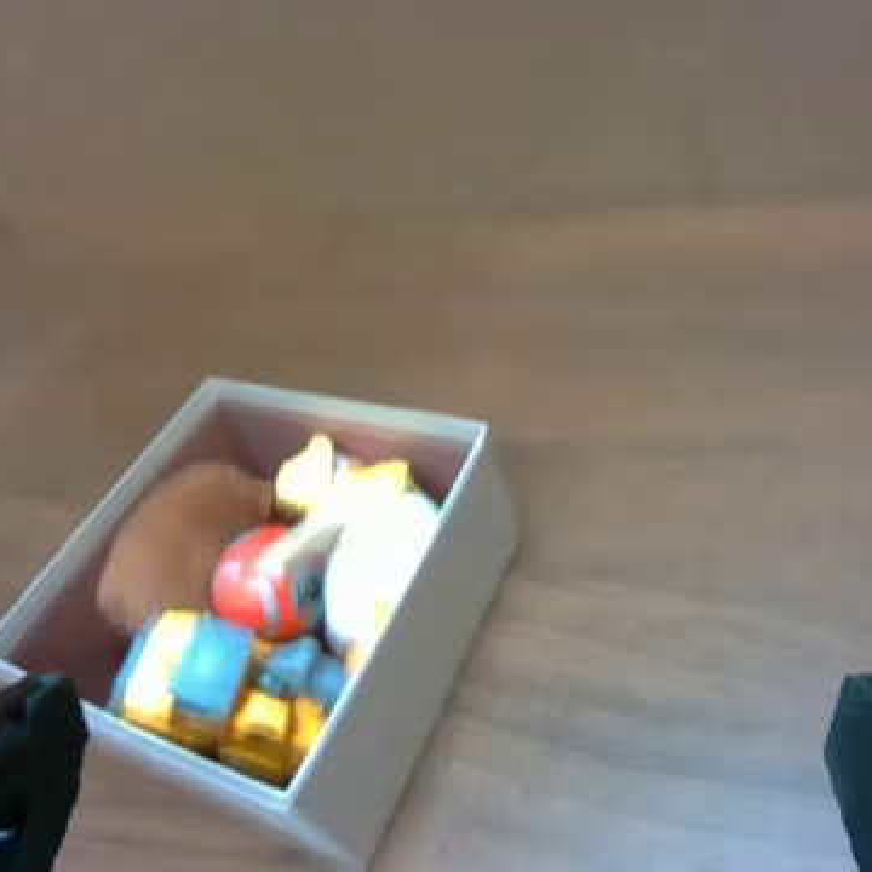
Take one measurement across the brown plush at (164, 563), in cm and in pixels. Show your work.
Physical size ≈ 9.9 cm
Edge pixels: (118, 626), (234, 471)
Apparent size = √((234 - 118)² + (626 - 471)²) = 194 px
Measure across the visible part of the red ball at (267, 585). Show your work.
Physical size ≈ 5.5 cm
Edge pixels: (267, 526), (267, 638)
Apparent size = 638 - 526 = 112 px
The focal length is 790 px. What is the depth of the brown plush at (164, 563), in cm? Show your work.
Depth = focal length × physical size / apparent size = 790 × 9.9 / 194 = 40.3 cm
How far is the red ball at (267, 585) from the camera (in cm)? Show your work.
Depth = focal length × physical size / apparent size = 790 × 5.5 / 112 = 38.8 cm
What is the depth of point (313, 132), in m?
0.715
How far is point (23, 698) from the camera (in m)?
0.085
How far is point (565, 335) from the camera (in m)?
0.566
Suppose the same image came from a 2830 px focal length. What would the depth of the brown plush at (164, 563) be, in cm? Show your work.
Depth = focal length × physical size / apparent size = 2830 × 9.9 / 194 = 144.4 cm
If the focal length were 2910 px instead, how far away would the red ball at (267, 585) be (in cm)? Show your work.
Depth = focal length × physical size / apparent size = 2910 × 5.5 / 112 = 142.9 cm
